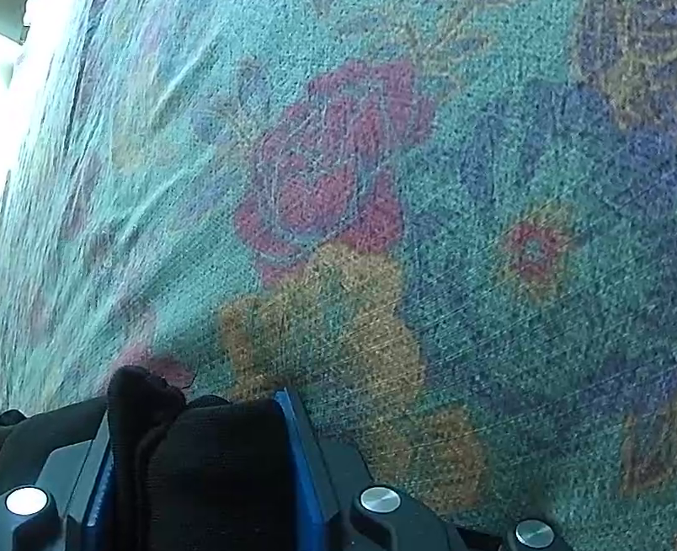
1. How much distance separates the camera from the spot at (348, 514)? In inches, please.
Looks like 3.1 in.
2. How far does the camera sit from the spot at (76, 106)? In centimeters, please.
The depth is 41.5 cm.
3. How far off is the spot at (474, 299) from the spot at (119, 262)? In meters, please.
I get 0.196 m.
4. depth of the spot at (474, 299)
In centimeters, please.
Estimated at 9.5 cm.
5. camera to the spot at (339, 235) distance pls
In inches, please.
Estimated at 4.9 in.
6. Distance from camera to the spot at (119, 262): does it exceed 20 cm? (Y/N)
Y
